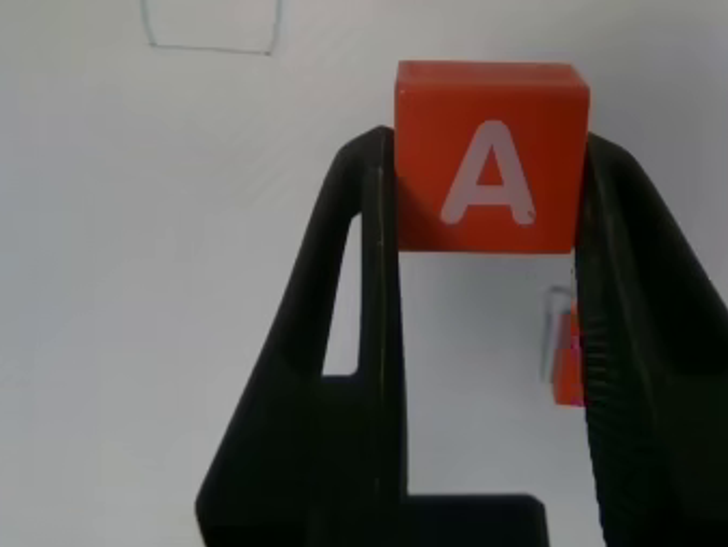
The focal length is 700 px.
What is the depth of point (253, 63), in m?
0.222
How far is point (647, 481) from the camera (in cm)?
7.3
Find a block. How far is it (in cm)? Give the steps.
Location: (487, 117)
Edges: (394, 155), (581, 159)
Size in pixels = sqrt((581 - 394)^2 + (159 - 155)^2) = 187 px
Real size: about 2.9 cm
Depth = focal length * real size / size in pixels = 700 * 2.9 / 187 = 10.9 cm
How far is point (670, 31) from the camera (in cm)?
21.4
